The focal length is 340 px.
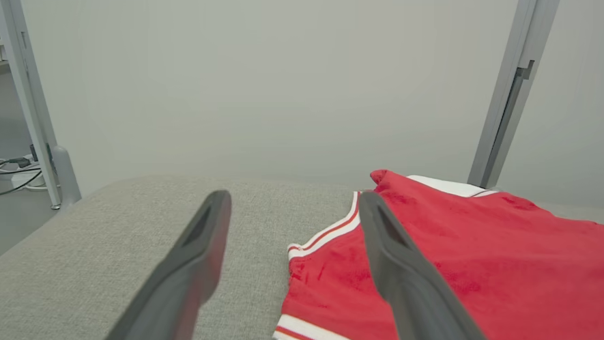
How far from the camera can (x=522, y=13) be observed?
1.853 feet

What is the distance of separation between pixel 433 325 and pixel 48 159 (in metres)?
1.162

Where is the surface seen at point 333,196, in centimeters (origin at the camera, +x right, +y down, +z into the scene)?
(3.8, 3.3, 40.8)

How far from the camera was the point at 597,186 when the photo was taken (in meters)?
0.669

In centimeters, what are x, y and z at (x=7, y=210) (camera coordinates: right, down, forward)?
(-88.9, 12.2, 97.4)

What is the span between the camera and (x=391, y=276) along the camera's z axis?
0.258ft

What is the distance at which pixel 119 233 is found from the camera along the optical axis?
0.326m

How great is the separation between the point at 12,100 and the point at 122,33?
188.8 centimetres

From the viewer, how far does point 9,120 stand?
1.646m

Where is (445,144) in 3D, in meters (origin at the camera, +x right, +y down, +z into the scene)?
(0.288, -0.050, 0.673)

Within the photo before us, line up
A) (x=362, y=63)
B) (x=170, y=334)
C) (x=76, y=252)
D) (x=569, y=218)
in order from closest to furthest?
1. (x=170, y=334)
2. (x=76, y=252)
3. (x=569, y=218)
4. (x=362, y=63)

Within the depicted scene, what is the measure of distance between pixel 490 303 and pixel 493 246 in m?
0.073

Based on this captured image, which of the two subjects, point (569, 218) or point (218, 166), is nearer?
point (569, 218)

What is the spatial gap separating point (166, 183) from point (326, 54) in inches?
14.97

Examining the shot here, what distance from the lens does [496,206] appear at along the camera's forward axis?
0.354 meters

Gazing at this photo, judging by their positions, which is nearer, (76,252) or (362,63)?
(76,252)

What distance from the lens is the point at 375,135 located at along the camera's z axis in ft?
2.254

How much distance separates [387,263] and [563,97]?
726 mm

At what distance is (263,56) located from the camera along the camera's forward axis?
0.657 metres

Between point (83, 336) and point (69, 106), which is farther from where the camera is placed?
point (69, 106)

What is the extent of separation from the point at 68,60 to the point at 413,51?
2.361 feet

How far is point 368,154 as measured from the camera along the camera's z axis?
707 millimetres

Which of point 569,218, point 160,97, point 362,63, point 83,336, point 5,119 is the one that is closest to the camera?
point 83,336
